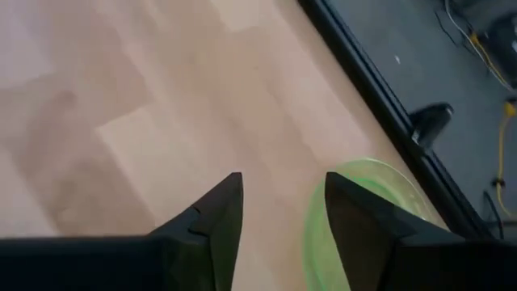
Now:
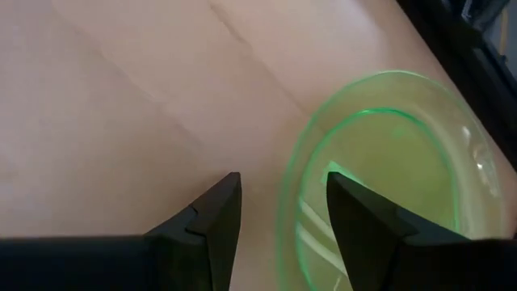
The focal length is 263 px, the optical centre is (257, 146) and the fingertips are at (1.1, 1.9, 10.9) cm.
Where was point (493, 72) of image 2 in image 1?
[434, 171]
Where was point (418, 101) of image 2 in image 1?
[388, 180]
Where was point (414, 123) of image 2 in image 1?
[385, 192]
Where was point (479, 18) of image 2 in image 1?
[423, 141]
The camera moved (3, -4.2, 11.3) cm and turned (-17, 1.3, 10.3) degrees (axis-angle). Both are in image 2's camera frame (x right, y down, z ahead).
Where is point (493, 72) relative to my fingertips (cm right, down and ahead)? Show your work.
In image 1: (434, 171)
Lens distortion: small
Without the rotation = (434, 171) rotated by (17, -1.3, -10.3) degrees = (426, 60)
Shift in x = 426 − 493 = -67 px
Pixels from centre = 426 − 257 = 169 px
Depth = (focal length × move right − pixels from centre × move ahead) / shift = (263 × 3 − 169 × 11.3) / (-67) = (789 − 1909.7) / (-67) = -1120.7 / (-67) = 16.7 cm
Right of the camera ≈ 15.2 cm
Down from the camera ≈ -4.8 cm
Offset = (right, down, depth) − fingertips = (15.2, -4.8, 16.7) − (1.1, 1.9, 10.9) = (14.1, -6.7, 5.8) cm
Would the fingertips close on that exact spot? no
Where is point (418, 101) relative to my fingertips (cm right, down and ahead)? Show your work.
In image 1: (388, 180)
Lens distortion: small
Without the rotation = (388, 180) rotated by (17, -1.3, -10.3) degrees = (380, 78)
Shift in x = 380 − 418 = -38 px
Pixels from centre = 380 − 257 = 123 px
Depth = (focal length × move right − pixels from centre × move ahead) / shift = (263 × 3 − 123 × 11.3) / (-38) = (789 − 1389.9) / (-38) = -600.9 / (-38) = 15.8 cm
Right of the camera = (x − centre x) × depth / focal length = (418 − 257) × 15.8 / 263 = 9.7 cm
Down from the camera = (y − centre y) × depth / focal length = (101 − 146) × 15.8 / 263 = -2.7 cm
Offset = (right, down, depth) − fingertips = (9.7, -2.7, 15.8) − (1.1, 1.9, 10.9) = (8.6, -4.6, 4.9) cm
Would the fingertips close on that exact spot? no
